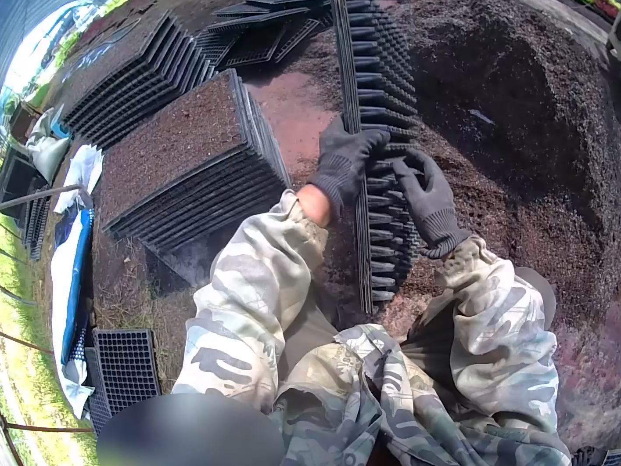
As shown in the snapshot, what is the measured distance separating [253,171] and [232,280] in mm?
455

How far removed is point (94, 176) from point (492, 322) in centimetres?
202.6

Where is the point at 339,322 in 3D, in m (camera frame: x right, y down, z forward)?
(0.073, 0.226, 0.659)

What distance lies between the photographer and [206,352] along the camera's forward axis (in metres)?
0.227

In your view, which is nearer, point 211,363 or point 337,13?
point 211,363

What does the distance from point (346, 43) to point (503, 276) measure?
0.360 metres

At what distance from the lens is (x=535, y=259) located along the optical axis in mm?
577

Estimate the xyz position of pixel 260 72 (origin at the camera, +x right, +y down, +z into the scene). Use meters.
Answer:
(-0.237, -0.732, 1.060)

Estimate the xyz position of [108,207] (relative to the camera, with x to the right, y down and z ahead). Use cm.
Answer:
(-60.3, -8.0, 63.4)

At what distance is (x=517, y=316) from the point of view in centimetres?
22.7

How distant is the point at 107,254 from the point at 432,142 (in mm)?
1529

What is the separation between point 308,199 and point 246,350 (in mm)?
180

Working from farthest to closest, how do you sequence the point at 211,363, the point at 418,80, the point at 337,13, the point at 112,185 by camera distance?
the point at 418,80 → the point at 112,185 → the point at 337,13 → the point at 211,363

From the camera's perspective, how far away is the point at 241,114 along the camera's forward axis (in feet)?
1.861

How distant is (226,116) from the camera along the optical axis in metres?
0.571

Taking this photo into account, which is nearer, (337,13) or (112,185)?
(337,13)

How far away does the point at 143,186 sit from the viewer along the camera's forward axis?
599 mm

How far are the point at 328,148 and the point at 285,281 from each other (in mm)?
171

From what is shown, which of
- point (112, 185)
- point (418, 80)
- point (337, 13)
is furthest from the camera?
point (418, 80)

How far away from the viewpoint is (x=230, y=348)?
0.767 feet

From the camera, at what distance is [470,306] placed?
27.7 centimetres

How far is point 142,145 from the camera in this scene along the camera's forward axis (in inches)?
24.91

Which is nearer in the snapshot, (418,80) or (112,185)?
(112,185)
